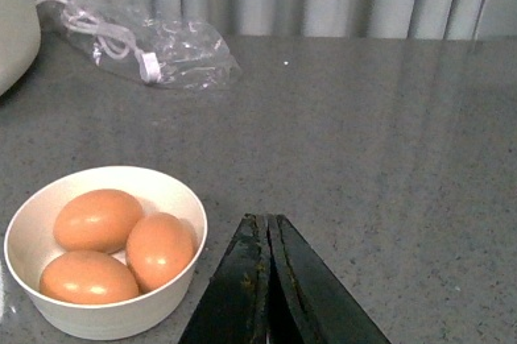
A gripper closing on the white bowl needs an opening of about 11.7 centimeters.
The white bowl has a depth from the camera of 32.3 centimeters.
